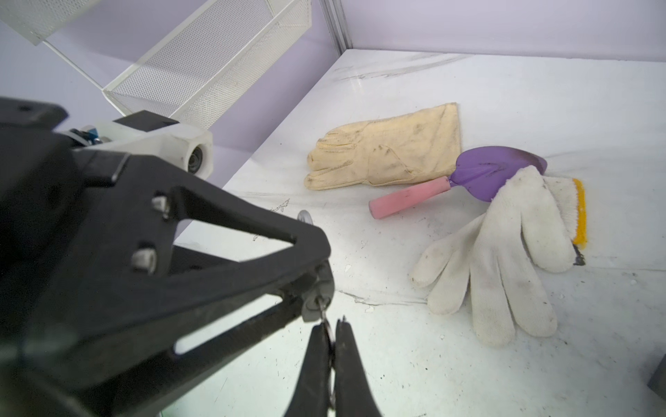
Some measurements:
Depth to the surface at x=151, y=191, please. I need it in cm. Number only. 7.8
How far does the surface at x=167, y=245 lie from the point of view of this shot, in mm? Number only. 77
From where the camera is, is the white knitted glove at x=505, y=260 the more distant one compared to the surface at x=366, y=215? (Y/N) N
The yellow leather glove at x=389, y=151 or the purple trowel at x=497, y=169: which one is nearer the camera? purple trowel
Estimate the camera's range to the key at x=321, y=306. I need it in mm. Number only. 104
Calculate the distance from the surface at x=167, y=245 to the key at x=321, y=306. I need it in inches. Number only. 2.5
